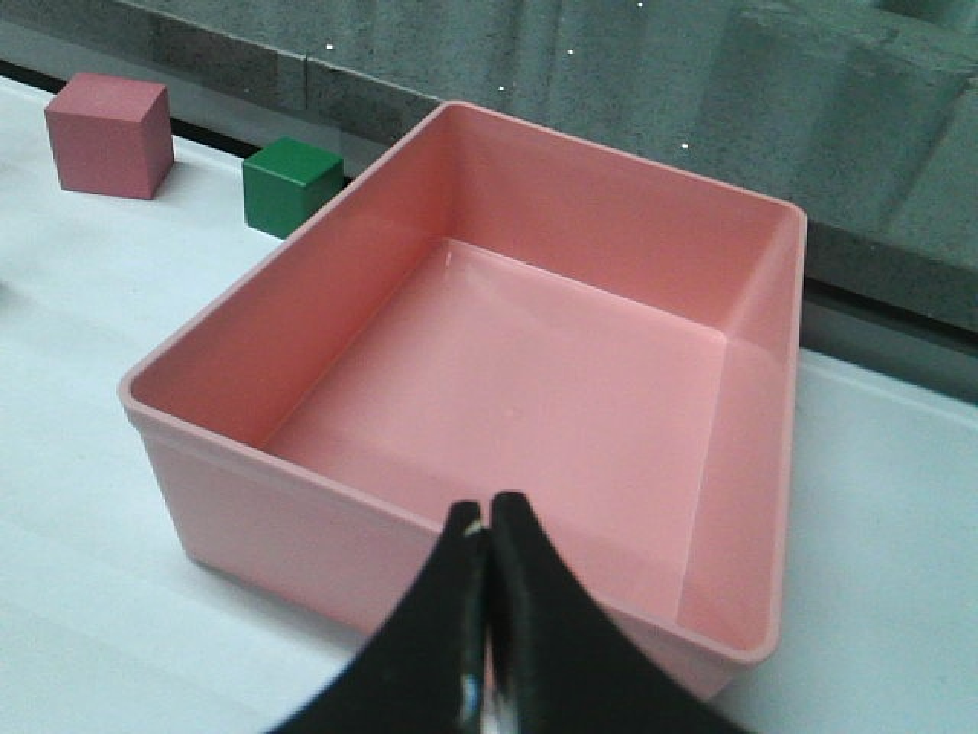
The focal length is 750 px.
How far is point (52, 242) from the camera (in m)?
0.478
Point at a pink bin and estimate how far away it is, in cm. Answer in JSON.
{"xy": [531, 309], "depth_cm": 49.9}
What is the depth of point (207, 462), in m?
0.266
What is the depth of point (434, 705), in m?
0.064
